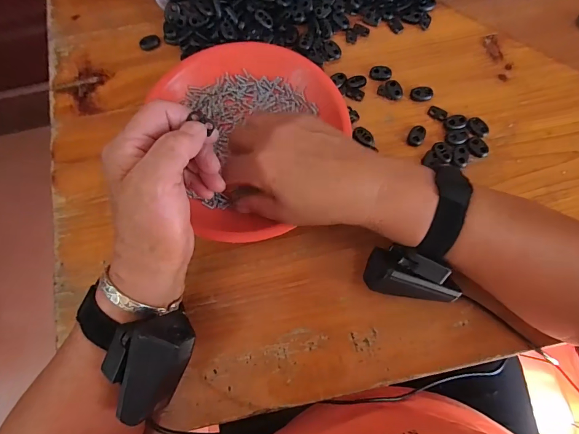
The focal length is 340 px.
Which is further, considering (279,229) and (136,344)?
(279,229)

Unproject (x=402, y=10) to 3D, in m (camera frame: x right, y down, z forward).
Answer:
(0.122, -0.221, 0.366)

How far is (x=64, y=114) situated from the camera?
353mm

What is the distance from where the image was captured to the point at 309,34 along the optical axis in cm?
35.8

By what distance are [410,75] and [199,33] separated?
223 mm

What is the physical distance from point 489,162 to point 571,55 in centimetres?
16.4

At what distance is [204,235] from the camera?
30.6cm

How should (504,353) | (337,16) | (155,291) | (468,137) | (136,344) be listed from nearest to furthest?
(136,344)
(155,291)
(504,353)
(468,137)
(337,16)

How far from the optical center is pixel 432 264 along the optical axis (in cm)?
24.8

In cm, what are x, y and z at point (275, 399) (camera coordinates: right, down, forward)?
(-1.2, 15.2, 28.5)

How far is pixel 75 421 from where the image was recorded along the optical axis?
22.2cm

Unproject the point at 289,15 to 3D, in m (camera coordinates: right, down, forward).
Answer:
(0.000, -0.211, 0.356)

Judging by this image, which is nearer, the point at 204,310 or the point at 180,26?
the point at 204,310

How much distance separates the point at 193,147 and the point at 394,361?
0.772ft

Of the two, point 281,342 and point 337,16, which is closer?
point 281,342

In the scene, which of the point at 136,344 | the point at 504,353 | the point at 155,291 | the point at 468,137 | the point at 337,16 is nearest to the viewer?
the point at 136,344

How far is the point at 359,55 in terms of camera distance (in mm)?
361

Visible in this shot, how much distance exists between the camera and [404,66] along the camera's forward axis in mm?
354

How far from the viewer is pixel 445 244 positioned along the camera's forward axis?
246 mm

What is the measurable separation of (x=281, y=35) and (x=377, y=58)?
0.105m

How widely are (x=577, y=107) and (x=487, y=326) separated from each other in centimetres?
24.0

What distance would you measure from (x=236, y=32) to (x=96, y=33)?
0.163m

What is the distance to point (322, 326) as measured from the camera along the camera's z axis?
0.973 ft
